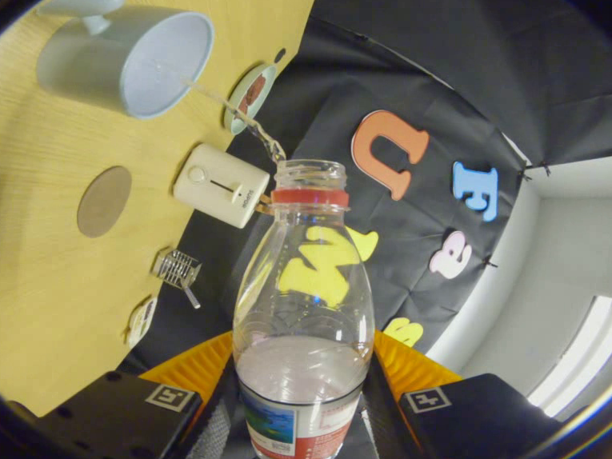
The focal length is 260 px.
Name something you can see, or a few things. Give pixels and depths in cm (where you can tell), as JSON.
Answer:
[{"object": "round brown coaster", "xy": [104, 201], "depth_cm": 23.1}, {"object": "small plate", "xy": [250, 97], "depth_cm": 50.5}, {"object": "pale blue cup", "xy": [129, 60]}, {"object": "clear plastic bottle", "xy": [303, 315]}, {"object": "knob", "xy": [196, 174], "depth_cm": 40.6}, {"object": "wooden table", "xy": [15, 251]}]

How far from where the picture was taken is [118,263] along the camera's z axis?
0.332m

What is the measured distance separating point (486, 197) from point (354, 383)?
132.7 centimetres

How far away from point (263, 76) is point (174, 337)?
1.016 meters

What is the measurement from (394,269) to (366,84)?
2.702 feet

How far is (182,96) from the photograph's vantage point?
0.140 meters

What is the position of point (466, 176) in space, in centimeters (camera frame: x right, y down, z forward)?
(72.6, -27.4, 100.3)

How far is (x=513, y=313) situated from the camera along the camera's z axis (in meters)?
1.208

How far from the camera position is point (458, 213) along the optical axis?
1.033 metres

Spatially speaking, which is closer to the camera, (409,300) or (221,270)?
(221,270)

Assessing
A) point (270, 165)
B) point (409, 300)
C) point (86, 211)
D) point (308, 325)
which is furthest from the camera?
point (409, 300)

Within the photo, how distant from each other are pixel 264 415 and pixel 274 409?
0.010 meters

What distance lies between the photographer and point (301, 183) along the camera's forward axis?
9.3 cm

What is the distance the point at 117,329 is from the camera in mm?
411

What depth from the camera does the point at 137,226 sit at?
0.356 meters

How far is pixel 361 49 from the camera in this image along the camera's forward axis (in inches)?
29.03

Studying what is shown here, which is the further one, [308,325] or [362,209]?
[362,209]

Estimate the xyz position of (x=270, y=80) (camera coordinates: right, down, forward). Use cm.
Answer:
(-8.2, -40.5, 52.3)
